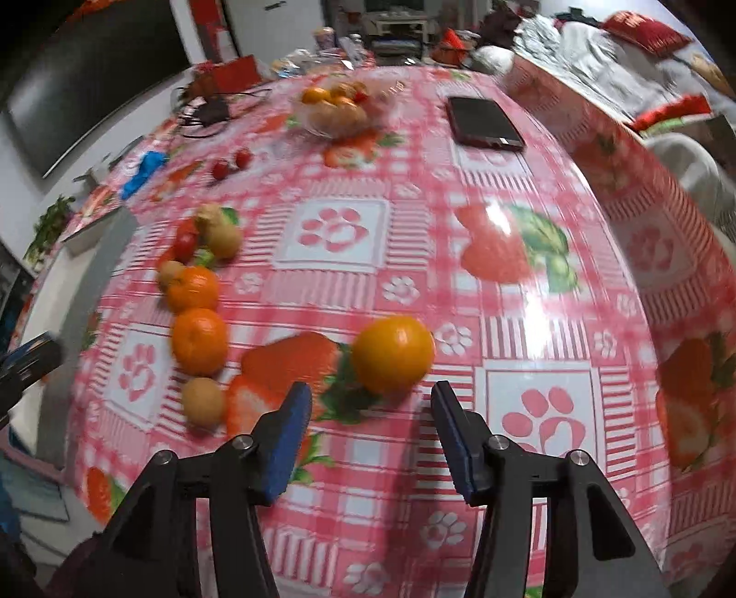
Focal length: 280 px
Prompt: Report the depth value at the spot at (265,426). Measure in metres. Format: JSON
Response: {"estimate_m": 0.084}

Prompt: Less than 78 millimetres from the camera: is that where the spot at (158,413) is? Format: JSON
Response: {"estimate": false}

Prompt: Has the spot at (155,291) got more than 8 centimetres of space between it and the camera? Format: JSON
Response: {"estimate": true}

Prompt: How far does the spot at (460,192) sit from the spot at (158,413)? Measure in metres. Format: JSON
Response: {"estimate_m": 0.261}

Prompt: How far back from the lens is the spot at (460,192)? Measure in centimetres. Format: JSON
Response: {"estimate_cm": 19.7}

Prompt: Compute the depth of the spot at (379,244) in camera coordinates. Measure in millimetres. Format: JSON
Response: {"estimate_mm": 176}

